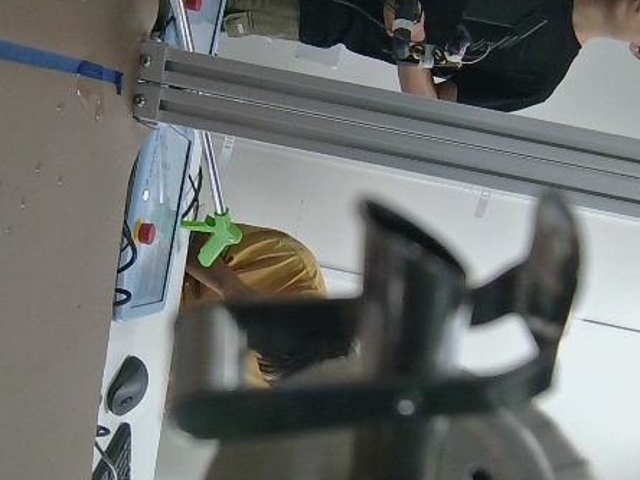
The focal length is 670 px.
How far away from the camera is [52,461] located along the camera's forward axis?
547mm

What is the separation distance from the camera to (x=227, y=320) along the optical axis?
15.6 centimetres

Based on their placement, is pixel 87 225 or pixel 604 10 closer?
pixel 87 225

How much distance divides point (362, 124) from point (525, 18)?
72.6 cm

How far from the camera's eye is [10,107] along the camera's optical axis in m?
0.39

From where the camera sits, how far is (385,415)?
151 mm

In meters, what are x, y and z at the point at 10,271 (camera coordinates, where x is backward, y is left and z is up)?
(-0.419, 0.196, -0.020)

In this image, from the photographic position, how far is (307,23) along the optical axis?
59.86 inches

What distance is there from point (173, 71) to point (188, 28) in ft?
1.24

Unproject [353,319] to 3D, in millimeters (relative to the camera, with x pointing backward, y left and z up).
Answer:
(-171, -9, -20)

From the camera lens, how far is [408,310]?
154 millimetres

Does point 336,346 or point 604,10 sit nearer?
point 336,346

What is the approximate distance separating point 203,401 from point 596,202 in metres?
0.49

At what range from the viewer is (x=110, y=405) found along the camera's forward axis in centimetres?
98.4

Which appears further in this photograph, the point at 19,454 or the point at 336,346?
the point at 19,454

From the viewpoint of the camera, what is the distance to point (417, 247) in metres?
0.15

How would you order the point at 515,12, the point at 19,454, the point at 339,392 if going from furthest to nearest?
the point at 515,12 > the point at 19,454 > the point at 339,392

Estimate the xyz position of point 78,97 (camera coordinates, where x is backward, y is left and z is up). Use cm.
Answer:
(-47.4, 17.0, 10.0)

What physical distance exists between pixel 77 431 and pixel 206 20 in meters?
0.66

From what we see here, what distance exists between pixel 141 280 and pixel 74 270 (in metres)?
0.43

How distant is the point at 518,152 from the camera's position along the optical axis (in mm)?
548

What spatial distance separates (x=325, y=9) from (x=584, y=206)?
3.523 ft

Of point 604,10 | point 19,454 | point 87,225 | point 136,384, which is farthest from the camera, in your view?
point 604,10
